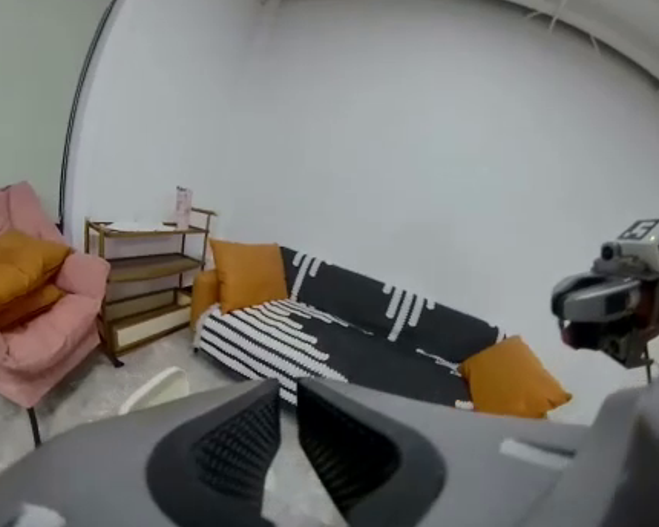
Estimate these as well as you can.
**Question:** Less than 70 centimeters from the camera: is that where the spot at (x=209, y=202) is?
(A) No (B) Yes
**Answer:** (A)

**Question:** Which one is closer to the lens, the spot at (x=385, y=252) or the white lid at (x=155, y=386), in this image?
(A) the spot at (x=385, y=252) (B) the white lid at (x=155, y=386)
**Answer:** (B)

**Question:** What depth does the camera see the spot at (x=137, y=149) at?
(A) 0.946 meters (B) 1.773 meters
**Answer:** (A)

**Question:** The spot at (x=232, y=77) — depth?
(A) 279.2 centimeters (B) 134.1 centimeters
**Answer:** (B)

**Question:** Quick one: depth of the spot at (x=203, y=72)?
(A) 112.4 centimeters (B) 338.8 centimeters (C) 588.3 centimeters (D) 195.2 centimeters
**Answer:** (A)

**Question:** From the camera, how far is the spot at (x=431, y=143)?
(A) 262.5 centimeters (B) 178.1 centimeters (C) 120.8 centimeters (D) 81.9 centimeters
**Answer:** (C)

